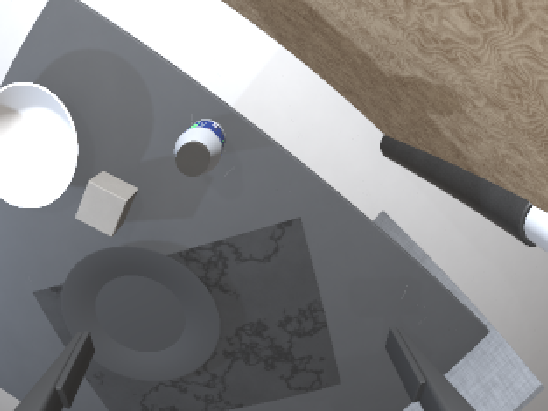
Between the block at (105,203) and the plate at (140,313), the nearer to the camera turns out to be the block.
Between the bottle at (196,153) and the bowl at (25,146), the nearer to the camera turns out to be the bottle.
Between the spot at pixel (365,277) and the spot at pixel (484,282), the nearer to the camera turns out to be the spot at pixel (365,277).
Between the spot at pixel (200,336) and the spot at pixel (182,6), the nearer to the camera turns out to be the spot at pixel (200,336).
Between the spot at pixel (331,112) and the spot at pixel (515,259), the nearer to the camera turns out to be the spot at pixel (331,112).
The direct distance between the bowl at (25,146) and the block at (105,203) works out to 15.7 cm.
